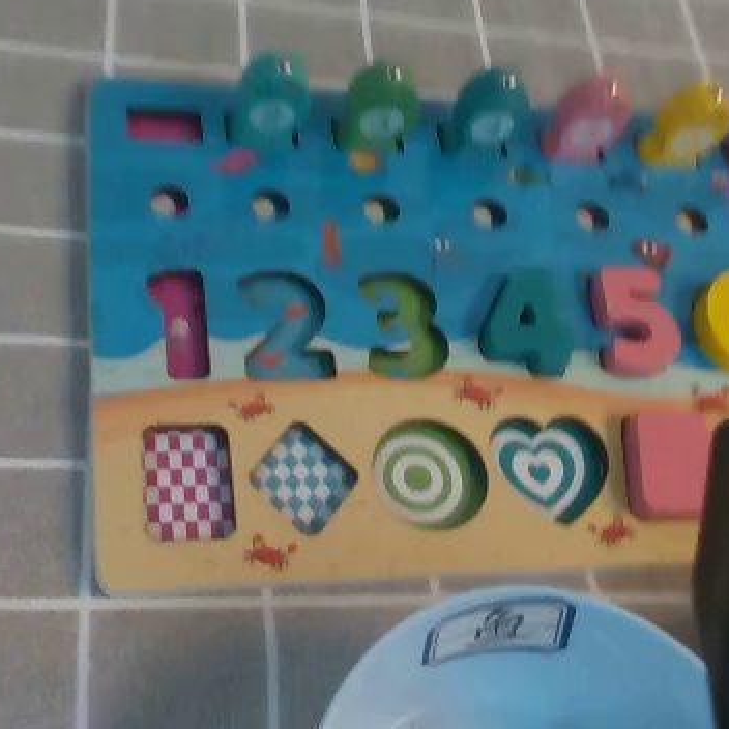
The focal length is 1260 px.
The span of the brighter green fish peg located at (380,112) from edge to edge is 2.5 cm.
The small teal fish-shaped wooden peg located at (270,112) has a width of 2.4 cm.
